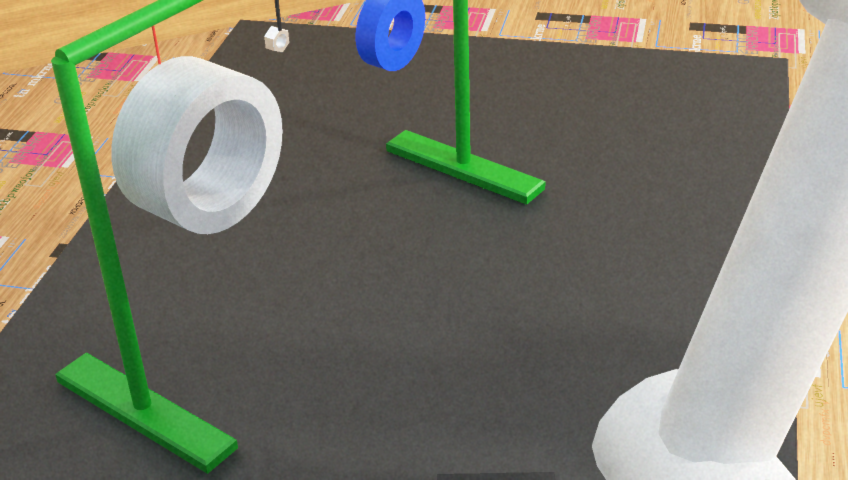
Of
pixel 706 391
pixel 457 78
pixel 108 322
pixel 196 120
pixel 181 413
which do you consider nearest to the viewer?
pixel 706 391

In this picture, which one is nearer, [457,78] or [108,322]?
[108,322]

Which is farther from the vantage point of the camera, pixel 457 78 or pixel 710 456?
pixel 457 78

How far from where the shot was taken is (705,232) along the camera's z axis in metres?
1.054

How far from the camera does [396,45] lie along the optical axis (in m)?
0.971

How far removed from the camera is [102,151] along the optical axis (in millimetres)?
2562

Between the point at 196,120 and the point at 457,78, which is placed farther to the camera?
the point at 457,78

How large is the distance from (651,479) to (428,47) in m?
0.782

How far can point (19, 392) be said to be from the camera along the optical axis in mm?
921

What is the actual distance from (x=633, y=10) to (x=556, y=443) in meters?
2.299

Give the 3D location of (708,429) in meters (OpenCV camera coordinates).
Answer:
(0.146, 0.097, 0.630)

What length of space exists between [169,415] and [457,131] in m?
0.388

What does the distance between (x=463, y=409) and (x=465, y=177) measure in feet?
0.972

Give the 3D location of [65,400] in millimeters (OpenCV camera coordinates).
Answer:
(-266, 119, 913)

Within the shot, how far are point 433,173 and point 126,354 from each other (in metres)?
0.388

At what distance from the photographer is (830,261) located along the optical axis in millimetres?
574

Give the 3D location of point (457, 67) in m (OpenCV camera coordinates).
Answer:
(0.029, -0.151, 1.076)

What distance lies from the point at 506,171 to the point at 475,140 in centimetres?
8.0

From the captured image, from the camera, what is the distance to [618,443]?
679mm

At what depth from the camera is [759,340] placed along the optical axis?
600 millimetres

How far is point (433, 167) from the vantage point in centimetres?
114.6

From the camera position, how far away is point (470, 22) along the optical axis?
2.987 meters

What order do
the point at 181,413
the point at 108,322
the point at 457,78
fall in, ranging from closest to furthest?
the point at 181,413
the point at 108,322
the point at 457,78
